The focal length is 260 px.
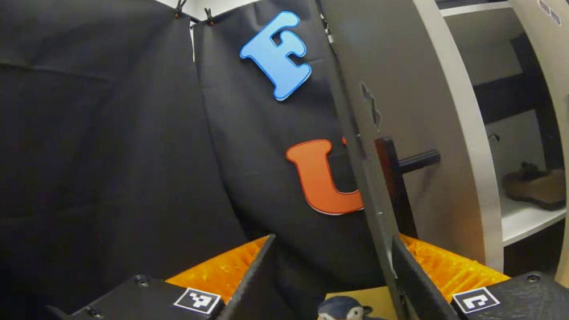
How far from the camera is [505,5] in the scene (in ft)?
0.82

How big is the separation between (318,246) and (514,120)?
791 mm

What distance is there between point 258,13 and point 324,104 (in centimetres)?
50.7

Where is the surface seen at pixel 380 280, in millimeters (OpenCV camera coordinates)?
(338, 558, 869)

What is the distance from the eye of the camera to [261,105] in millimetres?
892

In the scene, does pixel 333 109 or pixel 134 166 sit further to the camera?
pixel 333 109

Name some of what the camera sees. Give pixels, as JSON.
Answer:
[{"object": "handle", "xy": [405, 163]}]

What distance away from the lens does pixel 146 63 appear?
0.65 metres

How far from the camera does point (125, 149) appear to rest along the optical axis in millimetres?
585

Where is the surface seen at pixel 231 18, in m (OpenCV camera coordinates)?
(-0.250, -0.624, 0.882)

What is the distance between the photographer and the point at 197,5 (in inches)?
50.05

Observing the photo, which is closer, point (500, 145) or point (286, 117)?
point (500, 145)

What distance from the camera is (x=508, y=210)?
1.196 ft

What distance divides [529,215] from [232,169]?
0.85 meters

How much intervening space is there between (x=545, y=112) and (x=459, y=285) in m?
0.69

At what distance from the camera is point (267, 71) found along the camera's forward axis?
869mm

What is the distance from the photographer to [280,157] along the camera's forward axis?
89.2 cm

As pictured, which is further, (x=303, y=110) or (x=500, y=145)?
(x=303, y=110)
